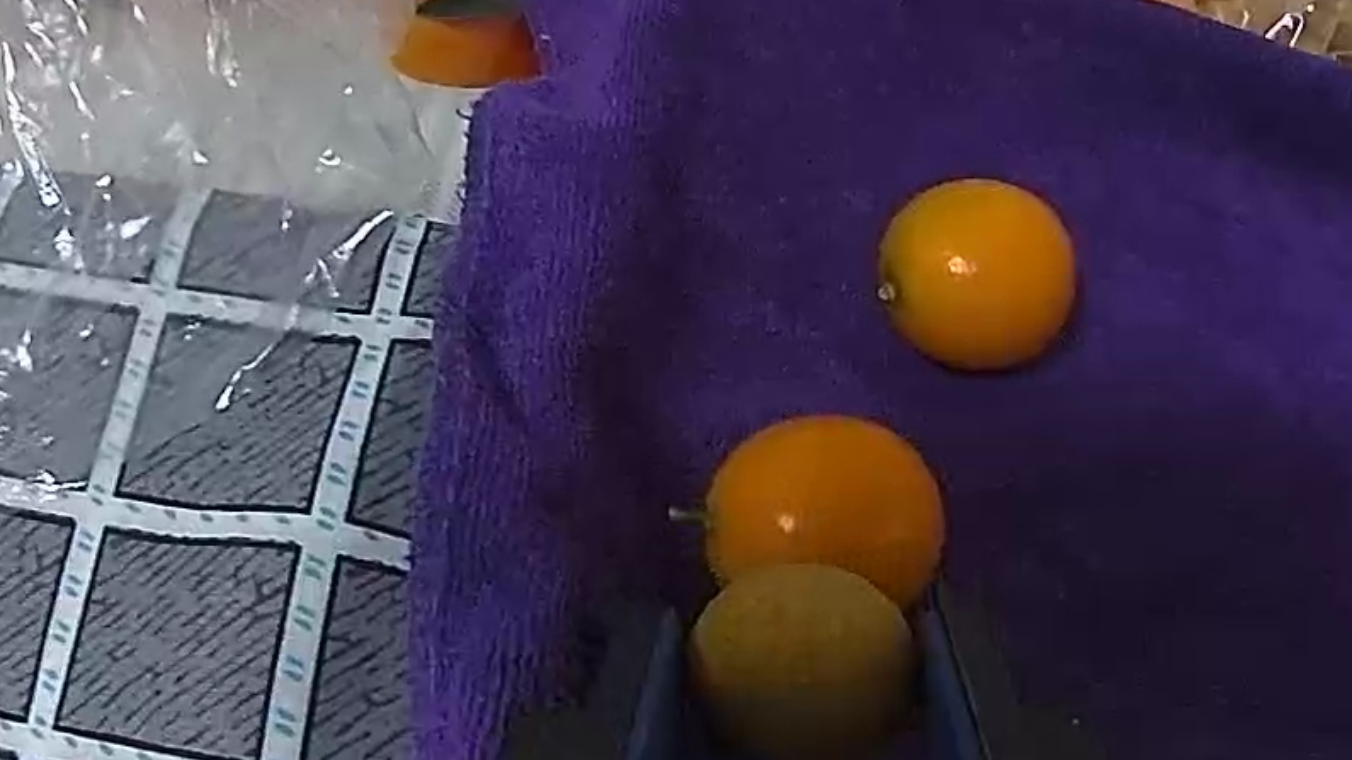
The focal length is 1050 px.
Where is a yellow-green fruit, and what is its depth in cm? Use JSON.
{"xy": [800, 655], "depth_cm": 11.0}
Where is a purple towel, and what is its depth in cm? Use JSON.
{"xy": [1283, 524], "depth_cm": 18.4}
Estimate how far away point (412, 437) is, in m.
0.15
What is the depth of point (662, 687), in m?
0.10
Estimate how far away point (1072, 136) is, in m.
0.23
